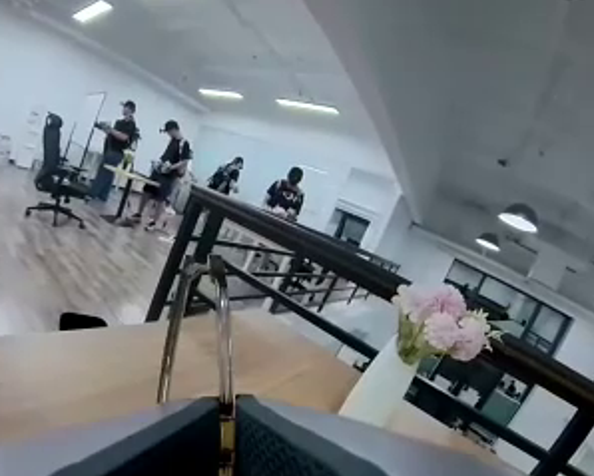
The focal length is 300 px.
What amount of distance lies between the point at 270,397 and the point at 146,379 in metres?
0.213

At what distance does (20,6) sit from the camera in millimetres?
2875

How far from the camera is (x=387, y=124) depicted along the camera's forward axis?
264.2 cm

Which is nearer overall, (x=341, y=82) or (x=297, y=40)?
(x=297, y=40)

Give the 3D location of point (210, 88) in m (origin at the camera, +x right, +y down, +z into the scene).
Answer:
(-1.557, -2.888, 5.274)

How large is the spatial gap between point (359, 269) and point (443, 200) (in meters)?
5.734

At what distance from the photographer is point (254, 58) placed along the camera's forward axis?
173.34 inches

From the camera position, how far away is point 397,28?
6.232 feet

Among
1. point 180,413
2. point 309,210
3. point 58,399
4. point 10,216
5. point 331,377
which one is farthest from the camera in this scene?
point 309,210

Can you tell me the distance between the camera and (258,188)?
5285mm

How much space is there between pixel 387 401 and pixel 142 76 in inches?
256.76

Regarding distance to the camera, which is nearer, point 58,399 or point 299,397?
point 58,399

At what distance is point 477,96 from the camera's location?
3240 millimetres

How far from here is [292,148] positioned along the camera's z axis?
5279mm

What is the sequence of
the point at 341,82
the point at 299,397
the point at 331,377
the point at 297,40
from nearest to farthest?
the point at 299,397 < the point at 331,377 < the point at 297,40 < the point at 341,82

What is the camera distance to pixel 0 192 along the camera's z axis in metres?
2.551

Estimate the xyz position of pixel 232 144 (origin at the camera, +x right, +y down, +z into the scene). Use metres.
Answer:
(-1.164, -1.764, 5.416)

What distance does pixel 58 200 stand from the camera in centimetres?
262.3

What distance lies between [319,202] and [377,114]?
261.2 cm

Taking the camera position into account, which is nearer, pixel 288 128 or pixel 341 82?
pixel 341 82

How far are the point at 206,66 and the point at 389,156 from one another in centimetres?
391.7

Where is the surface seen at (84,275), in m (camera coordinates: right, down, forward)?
(-1.644, 0.296, 1.970)

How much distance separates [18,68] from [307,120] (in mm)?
5101
